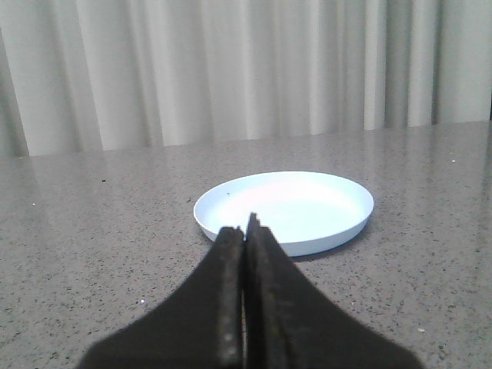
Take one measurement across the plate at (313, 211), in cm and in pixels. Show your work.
Physical span ≈ 17.4 cm
Edges: (194, 214), (370, 214)
Span in the image = 370 - 194 = 176 px
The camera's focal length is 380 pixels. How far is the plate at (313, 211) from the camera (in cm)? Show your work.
Depth = focal length × physical span / span in the image = 380 × 17.4 / 176 = 37.6 cm
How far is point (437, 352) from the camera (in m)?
0.216
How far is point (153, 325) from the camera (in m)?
0.065
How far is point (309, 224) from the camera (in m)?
0.384
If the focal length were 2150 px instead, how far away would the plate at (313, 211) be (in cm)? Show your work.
Depth = focal length × physical span / span in the image = 2150 × 17.4 / 176 = 212.6 cm
